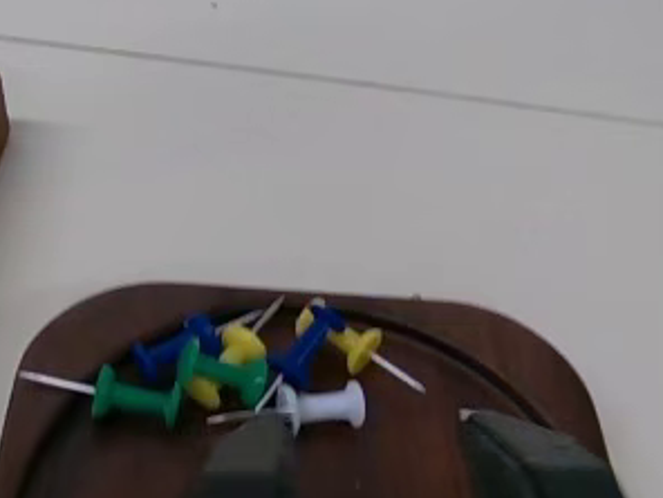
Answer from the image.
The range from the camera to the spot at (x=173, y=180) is 18.2 cm.
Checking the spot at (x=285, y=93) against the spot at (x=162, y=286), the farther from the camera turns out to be the spot at (x=285, y=93).
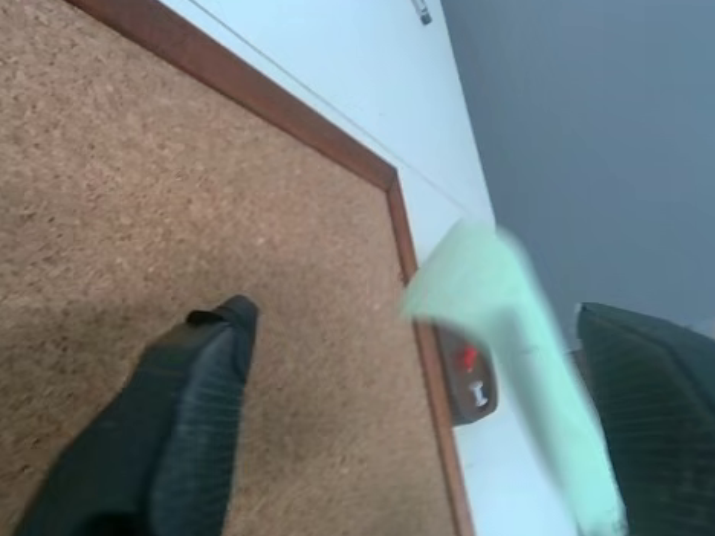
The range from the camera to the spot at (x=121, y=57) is 15.1 cm.
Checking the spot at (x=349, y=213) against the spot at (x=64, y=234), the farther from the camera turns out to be the spot at (x=349, y=213).
